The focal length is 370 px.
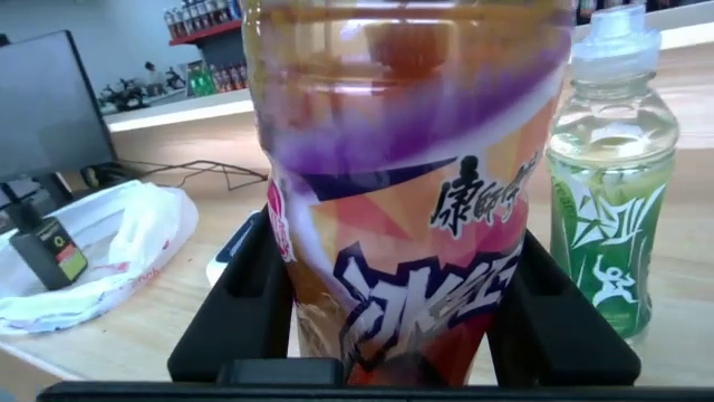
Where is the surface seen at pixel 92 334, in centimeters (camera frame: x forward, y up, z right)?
(45.9, -17.3, -33.3)

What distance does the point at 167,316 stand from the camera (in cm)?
45.5

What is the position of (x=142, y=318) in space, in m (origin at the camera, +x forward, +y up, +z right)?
(0.463, -0.155, -0.272)

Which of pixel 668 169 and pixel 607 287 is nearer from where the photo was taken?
pixel 668 169

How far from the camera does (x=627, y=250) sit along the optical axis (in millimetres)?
224

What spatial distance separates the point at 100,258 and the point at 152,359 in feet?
1.12

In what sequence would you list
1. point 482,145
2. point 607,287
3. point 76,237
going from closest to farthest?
point 482,145, point 607,287, point 76,237

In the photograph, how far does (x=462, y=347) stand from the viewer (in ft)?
0.29

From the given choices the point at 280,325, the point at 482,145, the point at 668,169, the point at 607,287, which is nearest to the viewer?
the point at 482,145

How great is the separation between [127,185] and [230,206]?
18.6 cm

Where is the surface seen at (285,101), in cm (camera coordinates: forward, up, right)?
(6.3, 1.7, -1.2)

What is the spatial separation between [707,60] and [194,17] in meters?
2.42

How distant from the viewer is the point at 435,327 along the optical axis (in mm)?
80

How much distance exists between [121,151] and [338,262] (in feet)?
3.97

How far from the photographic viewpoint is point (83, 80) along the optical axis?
80.0 cm

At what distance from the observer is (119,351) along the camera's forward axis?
1.377 feet

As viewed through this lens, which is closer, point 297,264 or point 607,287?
point 297,264

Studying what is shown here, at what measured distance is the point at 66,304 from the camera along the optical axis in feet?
1.55

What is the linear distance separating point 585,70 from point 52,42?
100.6 cm

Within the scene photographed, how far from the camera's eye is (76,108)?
0.83 m

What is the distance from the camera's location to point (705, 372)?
253 millimetres

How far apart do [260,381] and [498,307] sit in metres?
0.06

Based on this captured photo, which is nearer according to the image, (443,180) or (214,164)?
(443,180)
